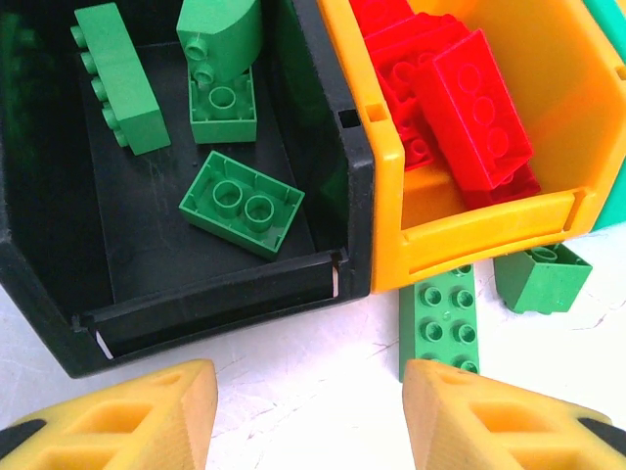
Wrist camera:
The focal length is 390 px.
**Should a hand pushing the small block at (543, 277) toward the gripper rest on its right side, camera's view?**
yes

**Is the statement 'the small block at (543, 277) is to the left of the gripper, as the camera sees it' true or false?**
false

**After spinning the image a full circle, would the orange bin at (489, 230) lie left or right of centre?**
right

